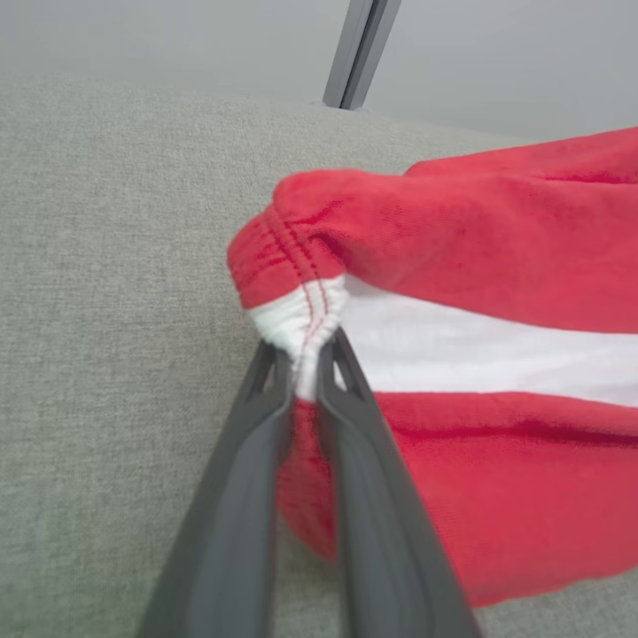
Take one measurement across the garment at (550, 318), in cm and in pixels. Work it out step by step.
True span ~ 16.9 cm
Edges: (516, 148), (603, 575)
Apparent span = sqrt((603 - 516)**2 + (575 - 148)**2) = 436 px
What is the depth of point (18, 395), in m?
0.128
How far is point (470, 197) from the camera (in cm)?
13.6
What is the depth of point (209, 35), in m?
0.526
